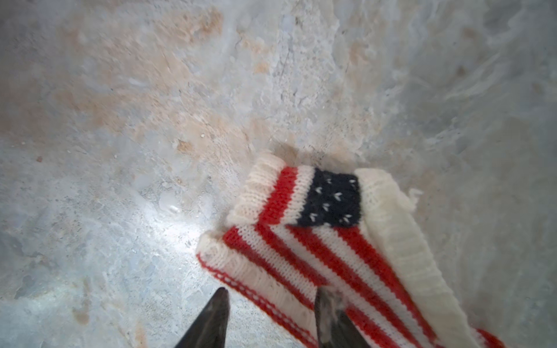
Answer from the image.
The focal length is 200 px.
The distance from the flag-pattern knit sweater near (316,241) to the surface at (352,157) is two inches.
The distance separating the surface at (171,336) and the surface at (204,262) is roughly three inches.
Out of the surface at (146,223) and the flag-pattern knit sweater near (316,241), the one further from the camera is the surface at (146,223).
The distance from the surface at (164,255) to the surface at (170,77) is four inches.
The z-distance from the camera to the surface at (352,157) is four inches.
